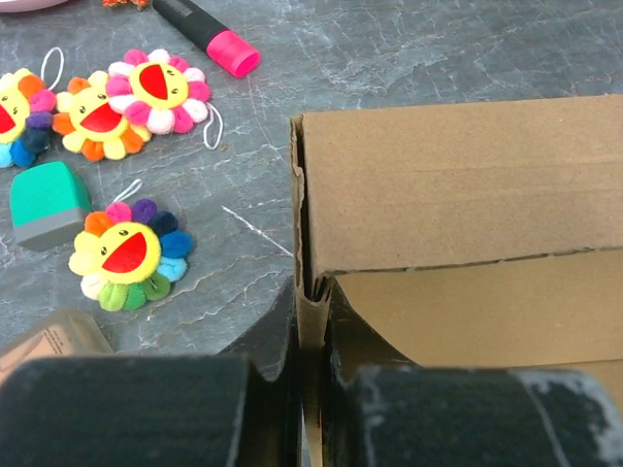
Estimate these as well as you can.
What's the distance between the pink highlighter at (204, 31) and the surface at (516, 321)?
1. 293 mm 2. 208 mm
1
At what distance from the camera does the pink highlighter at (204, 31) appear?
1. 311 mm 2. 528 mm 3. 184 mm
1
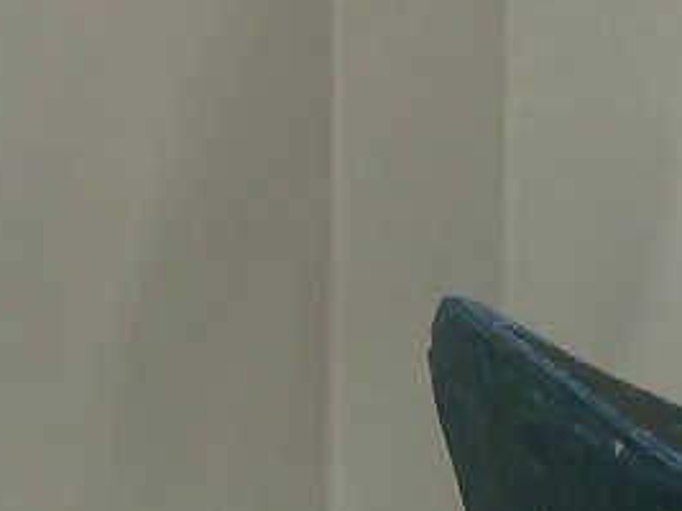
What's the distance between the surface at (601, 29) and the surface at (507, 502)?
1. 212 mm 2. 319 mm
2
At what distance from the camera does the surface at (379, 307) appear?
1. 235 mm 2. 402 mm 3. 687 mm
2
